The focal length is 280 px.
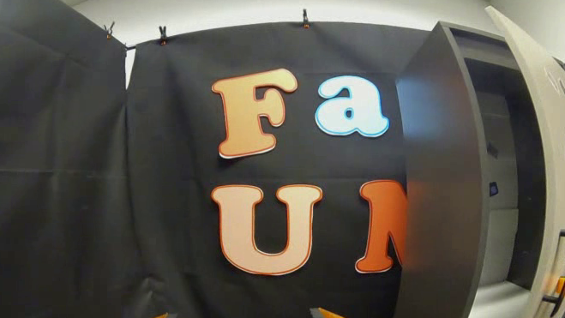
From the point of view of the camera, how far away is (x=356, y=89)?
3.041 ft

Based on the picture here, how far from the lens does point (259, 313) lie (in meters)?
0.81

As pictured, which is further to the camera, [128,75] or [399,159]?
[128,75]

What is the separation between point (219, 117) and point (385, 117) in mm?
578

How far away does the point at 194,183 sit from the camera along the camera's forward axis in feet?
2.98

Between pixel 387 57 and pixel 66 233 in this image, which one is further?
pixel 387 57

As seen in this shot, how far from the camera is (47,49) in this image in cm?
51.6

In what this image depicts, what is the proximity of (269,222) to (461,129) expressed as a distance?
0.64 metres

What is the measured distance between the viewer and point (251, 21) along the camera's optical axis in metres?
1.13

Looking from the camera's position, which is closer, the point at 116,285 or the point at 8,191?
the point at 8,191

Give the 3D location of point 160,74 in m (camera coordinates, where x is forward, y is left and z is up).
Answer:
(1.033, 0.497, 0.426)

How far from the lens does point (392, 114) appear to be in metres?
0.89

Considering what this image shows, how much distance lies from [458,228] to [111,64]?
1228 mm

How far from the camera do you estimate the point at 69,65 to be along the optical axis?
0.62 meters

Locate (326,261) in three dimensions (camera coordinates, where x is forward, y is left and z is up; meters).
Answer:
(0.806, -0.148, -0.364)

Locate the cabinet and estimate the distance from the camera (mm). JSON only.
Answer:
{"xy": [437, 224], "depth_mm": 490}

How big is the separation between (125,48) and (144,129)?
1.632 ft

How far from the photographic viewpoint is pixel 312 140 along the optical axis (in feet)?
2.94
